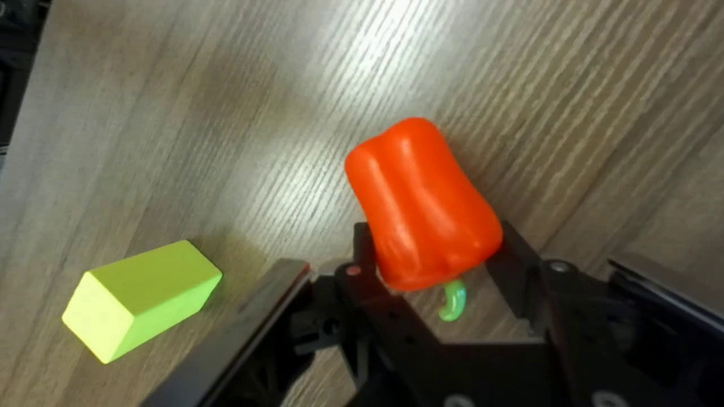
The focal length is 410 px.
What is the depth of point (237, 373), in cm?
8.4
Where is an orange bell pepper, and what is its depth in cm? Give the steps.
Location: (436, 229)
Endpoints: (377, 136), (455, 277)
Apparent size = √((455 - 377)² + (277 - 136)²) = 161 px
True size ≈ 5.7 cm
Depth = focal length × true size / apparent size = 410 × 5.7 / 161 = 14.5 cm
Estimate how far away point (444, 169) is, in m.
0.147
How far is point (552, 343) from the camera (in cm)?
9.4
